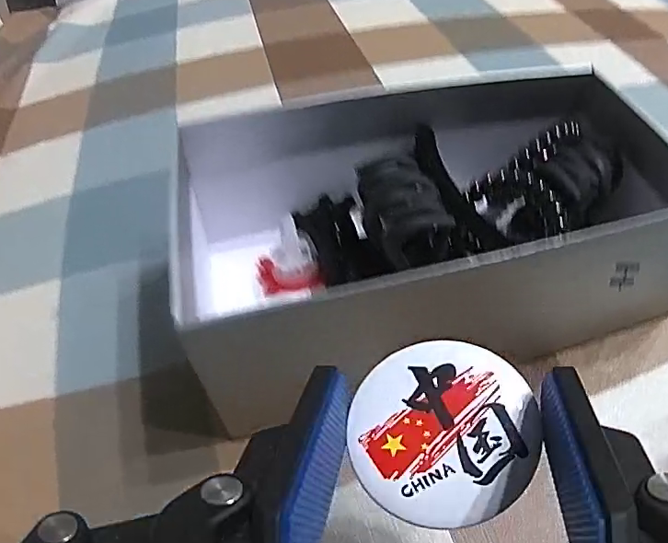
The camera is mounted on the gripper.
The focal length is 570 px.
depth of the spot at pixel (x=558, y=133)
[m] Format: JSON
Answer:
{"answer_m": 0.211}
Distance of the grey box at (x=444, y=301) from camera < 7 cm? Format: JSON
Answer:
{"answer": false}
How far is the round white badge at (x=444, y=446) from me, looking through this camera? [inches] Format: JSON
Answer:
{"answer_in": 4.5}
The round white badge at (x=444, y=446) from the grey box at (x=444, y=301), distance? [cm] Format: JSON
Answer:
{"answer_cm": 5.3}
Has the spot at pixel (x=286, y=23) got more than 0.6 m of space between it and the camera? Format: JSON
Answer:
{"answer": false}
